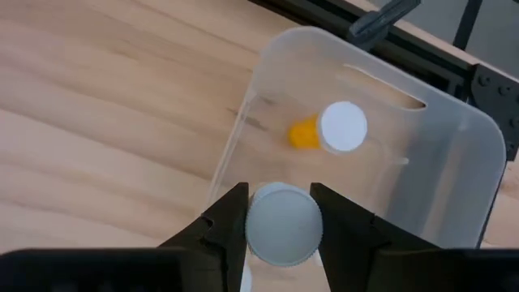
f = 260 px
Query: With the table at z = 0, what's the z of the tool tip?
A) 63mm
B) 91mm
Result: B) 91mm
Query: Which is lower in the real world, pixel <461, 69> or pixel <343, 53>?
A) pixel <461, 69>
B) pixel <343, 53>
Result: A) pixel <461, 69>
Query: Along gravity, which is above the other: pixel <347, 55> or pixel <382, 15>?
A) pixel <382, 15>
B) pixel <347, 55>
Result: B) pixel <347, 55>
